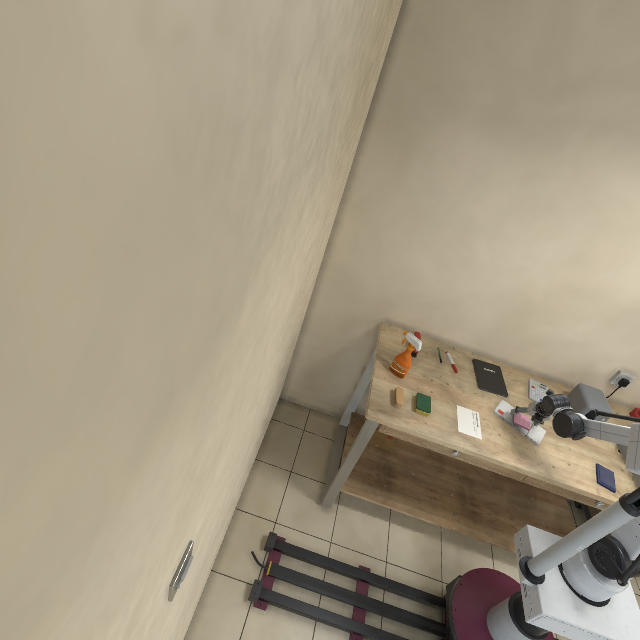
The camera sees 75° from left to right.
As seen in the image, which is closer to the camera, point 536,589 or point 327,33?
point 327,33

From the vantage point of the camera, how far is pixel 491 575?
1.935 m

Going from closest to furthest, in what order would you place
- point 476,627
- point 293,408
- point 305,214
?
1. point 305,214
2. point 476,627
3. point 293,408

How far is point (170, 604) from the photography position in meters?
0.875

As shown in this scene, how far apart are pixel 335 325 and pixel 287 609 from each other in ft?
4.424

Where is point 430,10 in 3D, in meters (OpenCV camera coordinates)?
(0.376, -1.053, 1.409)

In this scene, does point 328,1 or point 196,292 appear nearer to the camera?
point 196,292

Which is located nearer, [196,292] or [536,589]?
[196,292]

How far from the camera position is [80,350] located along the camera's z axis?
0.200 meters

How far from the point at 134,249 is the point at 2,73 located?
10.9cm

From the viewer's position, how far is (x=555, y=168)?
63.30 inches

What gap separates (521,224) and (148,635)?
182.2 centimetres

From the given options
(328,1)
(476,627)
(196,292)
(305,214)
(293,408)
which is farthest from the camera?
(293,408)

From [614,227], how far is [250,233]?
5.903 ft

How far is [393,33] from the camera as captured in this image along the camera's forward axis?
4.816 feet

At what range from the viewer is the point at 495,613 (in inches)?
68.56

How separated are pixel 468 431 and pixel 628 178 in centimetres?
116.3

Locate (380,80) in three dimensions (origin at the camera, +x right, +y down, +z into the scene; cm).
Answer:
(22.8, -90.2, 156.0)

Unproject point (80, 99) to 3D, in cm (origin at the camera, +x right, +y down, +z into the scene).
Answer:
(-8.4, -7.7, 14.5)

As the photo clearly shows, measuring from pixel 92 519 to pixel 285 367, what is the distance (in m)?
1.885

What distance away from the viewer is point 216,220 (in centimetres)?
32.8

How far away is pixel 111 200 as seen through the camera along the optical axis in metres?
0.183

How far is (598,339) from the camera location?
1996 mm
